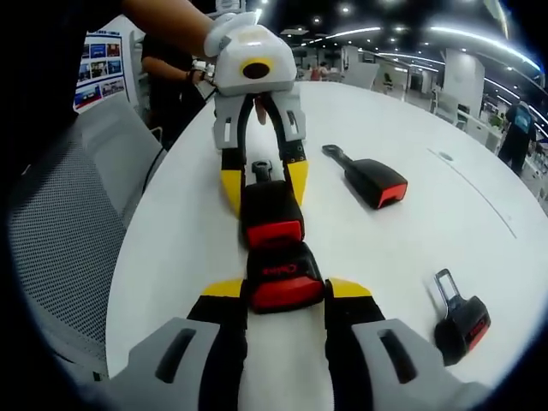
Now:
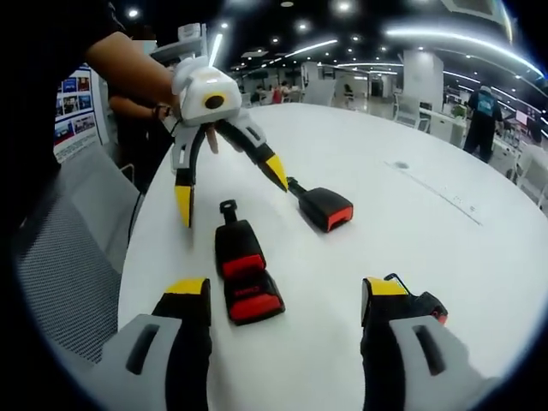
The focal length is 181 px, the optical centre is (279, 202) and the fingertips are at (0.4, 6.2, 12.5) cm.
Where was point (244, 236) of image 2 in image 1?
[280, 199]
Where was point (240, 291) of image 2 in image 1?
[269, 269]
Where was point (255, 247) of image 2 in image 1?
[294, 213]
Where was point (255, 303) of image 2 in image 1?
[290, 288]
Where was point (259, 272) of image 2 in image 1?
[295, 244]
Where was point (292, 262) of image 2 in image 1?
[336, 237]
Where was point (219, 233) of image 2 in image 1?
[247, 193]
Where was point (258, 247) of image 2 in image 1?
[298, 212]
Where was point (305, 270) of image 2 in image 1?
[350, 249]
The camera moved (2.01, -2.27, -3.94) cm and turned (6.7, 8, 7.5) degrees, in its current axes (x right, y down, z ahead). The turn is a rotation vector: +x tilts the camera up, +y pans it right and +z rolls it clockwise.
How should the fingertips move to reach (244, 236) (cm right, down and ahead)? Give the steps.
Match in image 1: (280, 199)
Lens distortion: too large to triangulate
Depth by eye ≈ 20.7 cm
Right of the camera = (x − centre x) × depth / focal length = (244 − 279) × 20.7 / 181 = -4.0 cm
Down from the camera = (y − centre y) × depth / focal length = (236 − 202) × 20.7 / 181 = 3.9 cm
Offset = (right, down, depth) − fingertips = (-4.0, 3.9, 20.7) − (0.4, 6.2, 12.5) = (-4.4, -2.3, 8.2) cm
Is that point where the fingertips would close? no
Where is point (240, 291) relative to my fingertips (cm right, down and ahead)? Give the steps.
Match in image 1: (269, 269)
Lens distortion: too large to triangulate
Depth by eye ≈ 14.7 cm
Right of the camera ≈ -3.5 cm
Down from the camera ≈ 8.0 cm
Offset = (right, down, depth) − fingertips = (-3.5, 8.0, 14.7) − (0.4, 6.2, 12.5) = (-3.9, 1.8, 2.2) cm
Is that point where the fingertips would close? no
